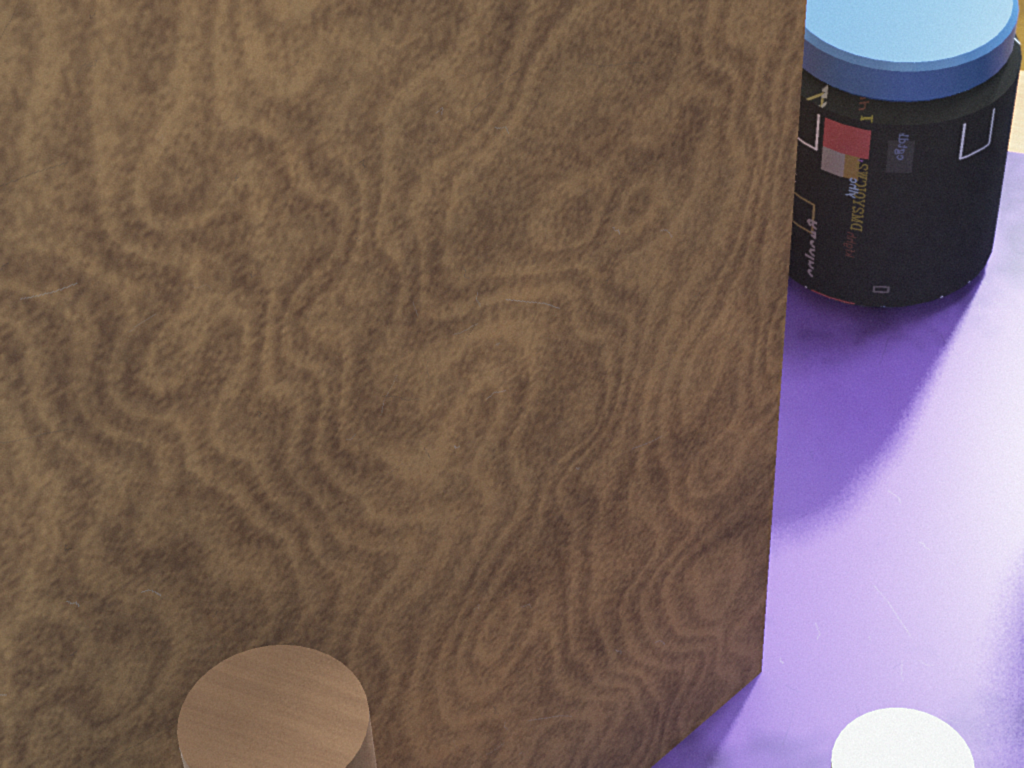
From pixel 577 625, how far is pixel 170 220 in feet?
0.683

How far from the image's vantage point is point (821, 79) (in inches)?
27.23

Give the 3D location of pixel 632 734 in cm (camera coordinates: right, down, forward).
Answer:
(3.2, 9.4, 59.9)

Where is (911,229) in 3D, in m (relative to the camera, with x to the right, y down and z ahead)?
(0.128, -0.050, 0.716)

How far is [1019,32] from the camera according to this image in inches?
79.72

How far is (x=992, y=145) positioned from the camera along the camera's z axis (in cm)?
70.7

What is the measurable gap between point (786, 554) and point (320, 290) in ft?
0.975

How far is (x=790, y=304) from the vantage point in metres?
0.751

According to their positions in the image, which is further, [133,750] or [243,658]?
[133,750]

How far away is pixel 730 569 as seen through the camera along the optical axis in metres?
0.592

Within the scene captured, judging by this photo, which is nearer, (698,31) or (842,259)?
(698,31)

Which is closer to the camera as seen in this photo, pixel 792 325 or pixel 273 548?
pixel 273 548

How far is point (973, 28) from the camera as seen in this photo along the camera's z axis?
68.6 cm

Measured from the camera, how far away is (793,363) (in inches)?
28.75

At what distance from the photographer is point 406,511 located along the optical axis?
46.5 centimetres

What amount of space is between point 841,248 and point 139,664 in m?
0.364

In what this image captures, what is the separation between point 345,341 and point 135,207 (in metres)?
0.069
